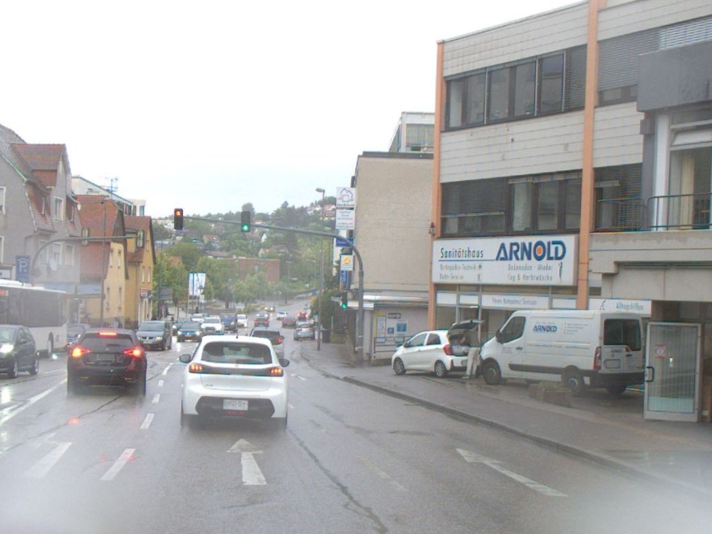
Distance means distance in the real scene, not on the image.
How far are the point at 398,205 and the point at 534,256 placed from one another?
83.0 feet

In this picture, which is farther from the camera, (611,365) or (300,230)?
(300,230)

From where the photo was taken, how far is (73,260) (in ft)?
248

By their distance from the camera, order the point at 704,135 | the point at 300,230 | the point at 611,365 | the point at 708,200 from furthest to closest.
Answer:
the point at 300,230 → the point at 611,365 → the point at 704,135 → the point at 708,200

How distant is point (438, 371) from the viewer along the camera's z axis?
36253 millimetres

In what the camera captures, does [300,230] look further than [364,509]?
Yes

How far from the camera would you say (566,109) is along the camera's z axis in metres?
35.9

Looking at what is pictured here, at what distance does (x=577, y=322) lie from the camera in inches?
1220

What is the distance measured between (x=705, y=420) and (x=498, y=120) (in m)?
20.3

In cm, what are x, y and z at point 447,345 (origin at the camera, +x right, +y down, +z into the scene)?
(297, 245, 3614)

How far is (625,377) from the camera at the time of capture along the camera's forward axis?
3065cm

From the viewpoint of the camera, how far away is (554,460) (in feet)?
48.9

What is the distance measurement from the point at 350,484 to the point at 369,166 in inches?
1993

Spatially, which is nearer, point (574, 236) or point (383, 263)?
point (574, 236)

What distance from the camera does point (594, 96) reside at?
34740 millimetres

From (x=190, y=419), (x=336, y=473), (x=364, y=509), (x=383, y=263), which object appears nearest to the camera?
(x=364, y=509)

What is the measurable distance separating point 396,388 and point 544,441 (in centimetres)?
1299

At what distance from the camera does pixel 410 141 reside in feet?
220

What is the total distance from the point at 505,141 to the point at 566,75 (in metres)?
3.21

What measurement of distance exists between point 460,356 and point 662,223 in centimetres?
1174

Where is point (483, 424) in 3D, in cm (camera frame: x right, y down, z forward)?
(236, 279, 2037)

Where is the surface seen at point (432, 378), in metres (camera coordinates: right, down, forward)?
(2.46, 3.42, 35.41)

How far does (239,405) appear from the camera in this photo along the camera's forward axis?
16.2 m
